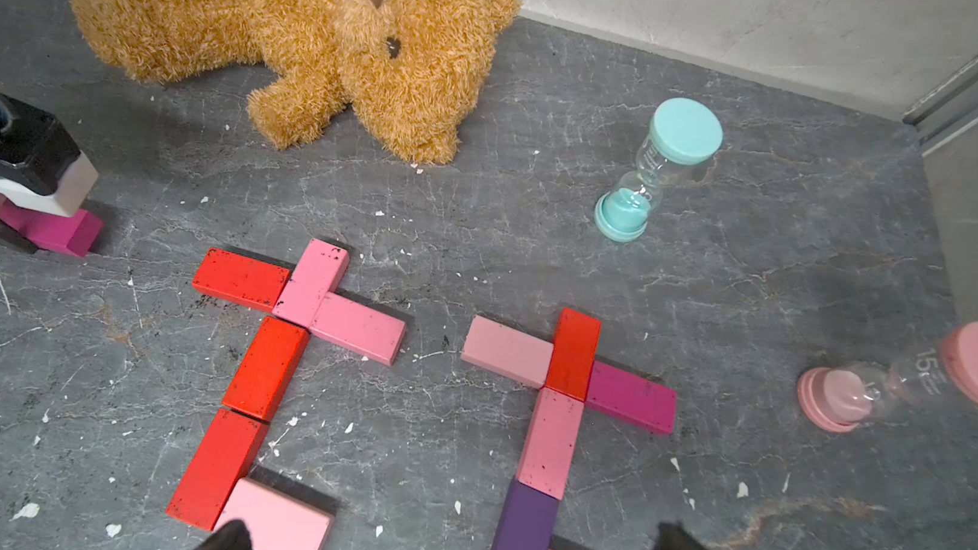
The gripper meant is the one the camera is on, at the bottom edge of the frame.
Say whether the arm needs to shift left or right to align with the pink hourglass at pixel (914, 374).
right
distance left right from fingers to the teal hourglass at pixel (652, 166)?
right: 5.0 inches
image from the wrist: is it up or down to get on the teal hourglass at pixel (652, 166)
up
